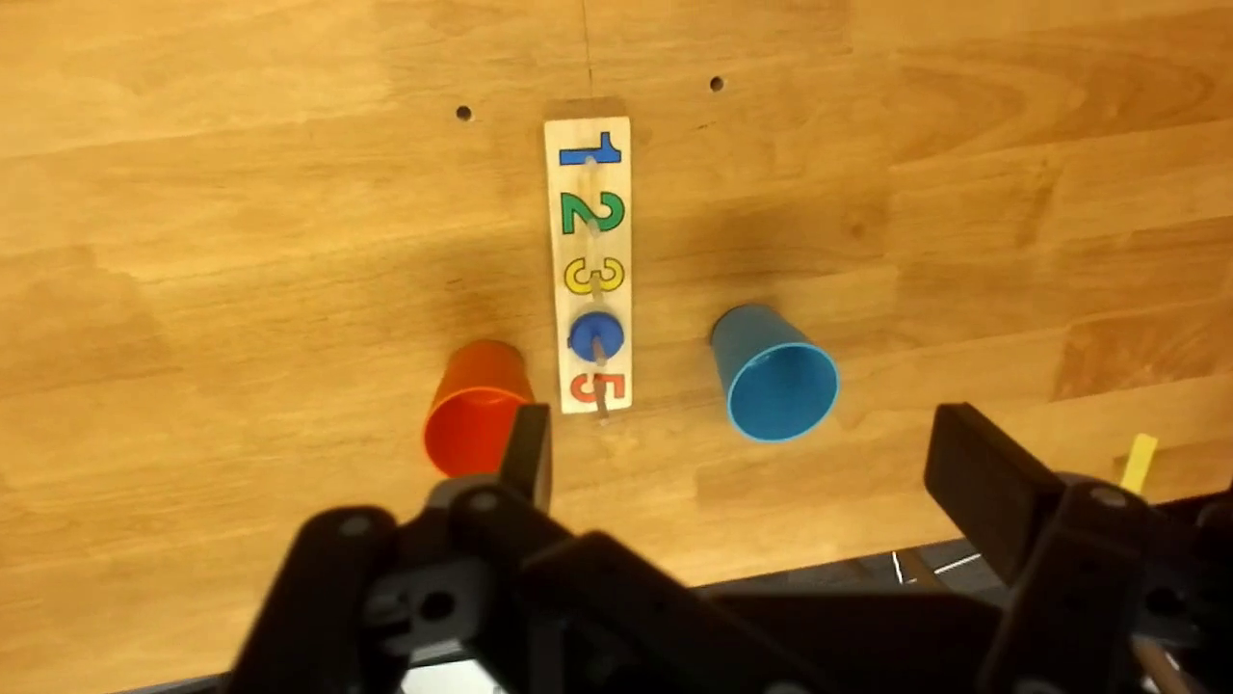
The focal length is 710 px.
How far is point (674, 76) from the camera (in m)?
0.446
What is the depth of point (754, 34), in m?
0.440
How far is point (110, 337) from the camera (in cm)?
48.0
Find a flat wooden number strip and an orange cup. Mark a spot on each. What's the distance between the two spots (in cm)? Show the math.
Flat wooden number strip: at (592, 260), depth ≈ 48.7 cm
Orange cup: at (478, 413), depth ≈ 53.0 cm
Difference in the image plane ≈ 14.0 cm
Depth difference = 53.0 − 48.7 = 4.3 cm
Total distance = √(difference in the image plane² + depth difference²) = √(14.0² + 4.3²) = 14.6 cm
